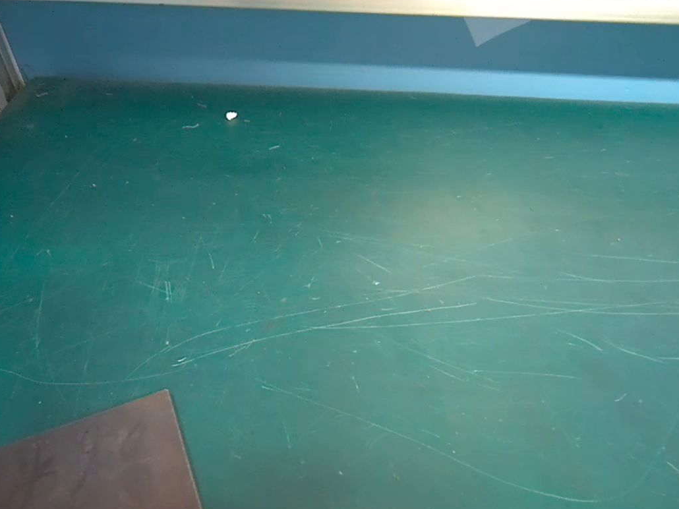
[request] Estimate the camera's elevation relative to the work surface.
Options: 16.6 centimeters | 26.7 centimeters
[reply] 16.6 centimeters
